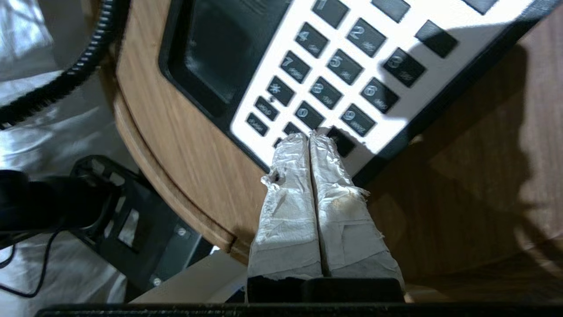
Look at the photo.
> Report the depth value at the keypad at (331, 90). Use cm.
The keypad at (331, 90) lies at roughly 13.0 centimetres from the camera.
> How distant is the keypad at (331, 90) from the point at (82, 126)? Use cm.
Straight-line distance, the point at (82, 126) to the keypad at (331, 90): 51.2 centimetres.
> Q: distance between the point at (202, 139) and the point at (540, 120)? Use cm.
The distance separating the point at (202, 139) and the point at (540, 120) is roughly 20.8 centimetres.
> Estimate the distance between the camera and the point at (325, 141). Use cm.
The range from the camera to the point at (325, 141) is 11.1 centimetres.
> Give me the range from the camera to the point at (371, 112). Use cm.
In camera coordinates, the point at (371, 112) has a depth of 12.5 centimetres.
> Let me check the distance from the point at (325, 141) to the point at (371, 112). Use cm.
The distance from the point at (325, 141) to the point at (371, 112) is 2.9 centimetres.
